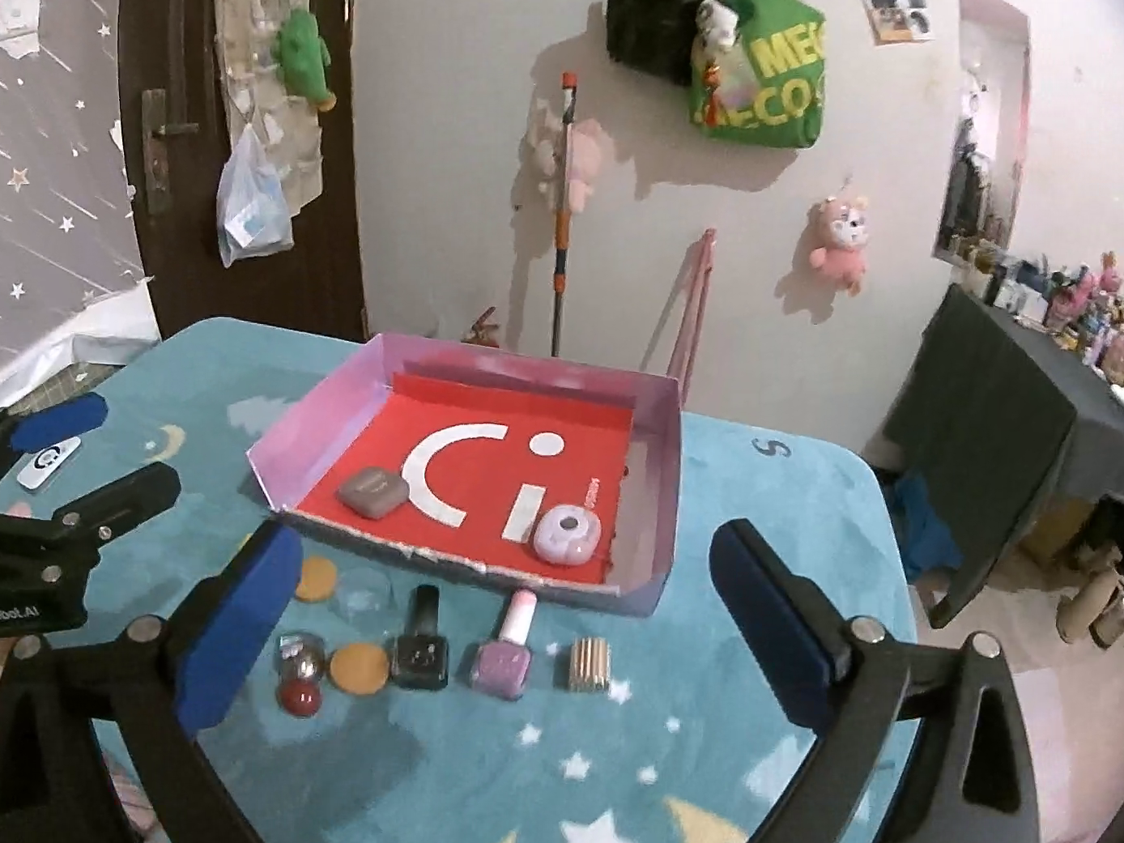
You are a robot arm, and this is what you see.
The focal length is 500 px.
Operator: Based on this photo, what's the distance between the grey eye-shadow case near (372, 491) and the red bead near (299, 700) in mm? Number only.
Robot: 184
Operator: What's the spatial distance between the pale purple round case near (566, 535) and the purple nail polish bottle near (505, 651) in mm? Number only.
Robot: 100
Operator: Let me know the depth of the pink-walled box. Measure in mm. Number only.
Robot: 419
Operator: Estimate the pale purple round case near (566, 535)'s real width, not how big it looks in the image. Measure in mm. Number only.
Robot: 47
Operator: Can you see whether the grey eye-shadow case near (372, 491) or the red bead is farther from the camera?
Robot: grey eye-shadow case
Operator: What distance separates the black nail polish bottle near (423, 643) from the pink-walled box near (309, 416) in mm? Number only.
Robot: 230
